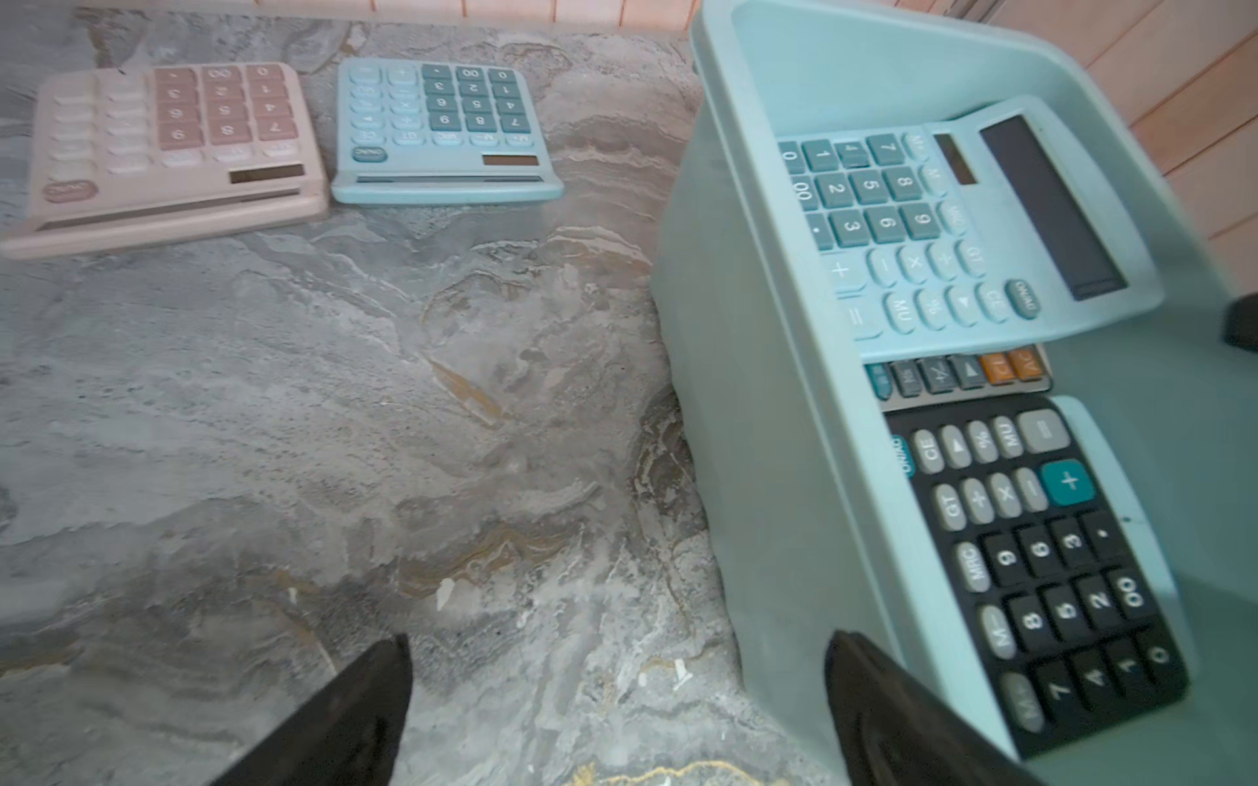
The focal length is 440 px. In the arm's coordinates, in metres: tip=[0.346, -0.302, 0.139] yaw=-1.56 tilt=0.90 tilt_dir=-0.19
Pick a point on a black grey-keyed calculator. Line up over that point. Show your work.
Black grey-keyed calculator: pixel (1042, 571)
Going straight down, the gripper lands at: (555, 627)
Error right in the image: about 0.170 m
Error up in the image: about 0.018 m
Image right, in the arm's axes = (cos(yaw), sin(yaw)) = (cos(-1.56), sin(-1.56)) = (0.011, -1.000)
Image up, in the arm's axes = (-sin(yaw), cos(yaw)) = (1.000, 0.011)
Move = error right * image right + error up * image up = 0.170 * (0.011, -1.000) + 0.018 * (1.000, 0.011) = (0.020, -0.170) m
Goal = tip + move = (0.346, -0.302) + (0.020, -0.170) = (0.366, -0.472) m
Length of the move = sqrt(0.020^2 + (-0.170)^2) = 0.171 m
Lined up to begin with (within 0.02 m)? 0.171 >= 0.02, so no
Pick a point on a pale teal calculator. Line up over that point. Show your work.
Pale teal calculator: pixel (952, 225)
Going straight down, the gripper lands at: (555, 627)
Error right in the image: about 0.150 m
Error up in the image: about 0.147 m
Image right, in the arm's axes = (cos(yaw), sin(yaw)) = (cos(-1.56), sin(-1.56)) = (0.011, -1.000)
Image up, in the arm's axes = (-sin(yaw), cos(yaw)) = (1.000, 0.011)
Move = error right * image right + error up * image up = 0.150 * (0.011, -1.000) + 0.147 * (1.000, 0.011) = (0.149, -0.148) m
Goal = tip + move = (0.346, -0.302) + (0.149, -0.148) = (0.495, -0.450) m
Length of the move = sqrt(0.149^2 + (-0.148)^2) = 0.210 m
Lined up to begin with (within 0.02 m)? 0.210 >= 0.02, so no
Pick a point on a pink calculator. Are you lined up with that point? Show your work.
Pink calculator: pixel (171, 143)
Going straight down, the gripper lands at: (555, 627)
Error right in the image: about -0.208 m
Error up in the image: about 0.212 m
Image right, in the arm's axes = (cos(yaw), sin(yaw)) = (cos(-1.56), sin(-1.56)) = (0.011, -1.000)
Image up, in the arm's axes = (-sin(yaw), cos(yaw)) = (1.000, 0.011)
Move = error right * image right + error up * image up = -0.208 * (0.011, -1.000) + 0.212 * (1.000, 0.011) = (0.210, 0.210) m
Goal = tip + move = (0.346, -0.302) + (0.210, 0.210) = (0.556, -0.092) m
Length of the move = sqrt(0.210^2 + 0.210^2) = 0.297 m
Lined up (within 0.02 m)? 0.297 >= 0.02, so no
